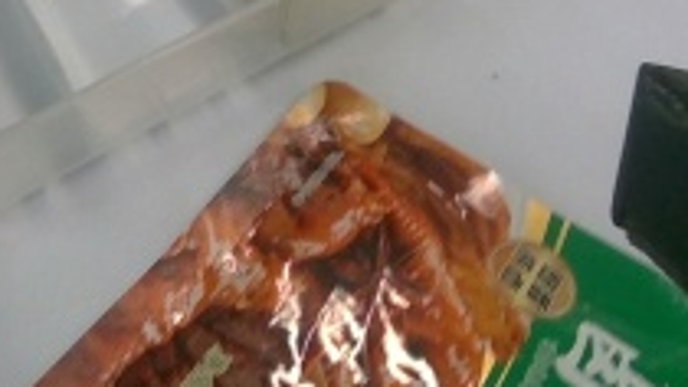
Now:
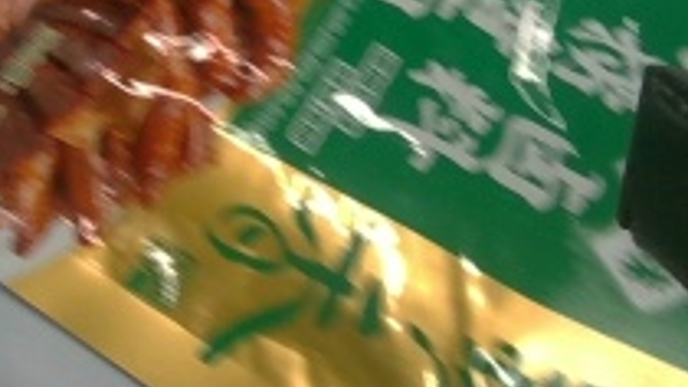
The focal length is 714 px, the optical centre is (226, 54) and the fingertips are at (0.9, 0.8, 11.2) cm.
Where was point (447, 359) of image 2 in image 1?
out of view
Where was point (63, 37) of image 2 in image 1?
[231, 360]
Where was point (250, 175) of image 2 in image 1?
out of view
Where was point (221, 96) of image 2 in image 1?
out of view
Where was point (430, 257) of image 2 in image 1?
out of view
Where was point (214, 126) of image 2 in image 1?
out of view
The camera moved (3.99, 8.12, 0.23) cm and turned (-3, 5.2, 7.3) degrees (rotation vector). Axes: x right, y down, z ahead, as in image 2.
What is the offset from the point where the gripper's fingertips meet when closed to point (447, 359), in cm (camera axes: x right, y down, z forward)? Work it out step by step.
In image 1: out of view, so can't triangulate
Depth by eye ≈ 14.8 cm
Right of the camera = (x − centre x) × depth / focal length = (447 − 226) × 14.8 / 714 = 4.6 cm
Down from the camera = (y − centre y) × depth / focal length = (359 − 54) × 14.8 / 714 = 6.3 cm
From the fingertips = (right, down, depth) − fingertips = (4.6, 6.3, 14.8) − (0.9, 0.8, 11.2) = (3.7, 5.5, 3.6) cm
Between the fingers? no
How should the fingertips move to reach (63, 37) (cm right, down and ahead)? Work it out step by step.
In image 1: (231, 360)
Lens distortion: small
Without the rotation = (231, 360) rotated by (3, -5.2, -7.3) degrees = (203, 318)
Disparity in y = 318 − 37 = 281 px
Pixels from centre = 318 − 54 = 264 px
Depth = (focal length × move down − pixels from centre × move ahead) / disparity = (714 × 8.12 − 264 × 0.23) / 281 = (5797.68 − 60.72) / 281 = 5736.96 / 281 = 20.4 cm
Right of the camera = (x − centre x) × depth / focal length = (63 − 226) × 20.4 / 714 = -4.7 cm
Down from the camera = (y − centre y) × depth / focal length = (37 − 54) × 20.4 / 714 = -0.5 cm
From the fingertips = (right, down, depth) − fingertips = (-4.7, -0.5, 20.4) − (0.9, 0.8, 11.2) = (-5.6, -1.3, 9.2) cm
Between the fingers? no
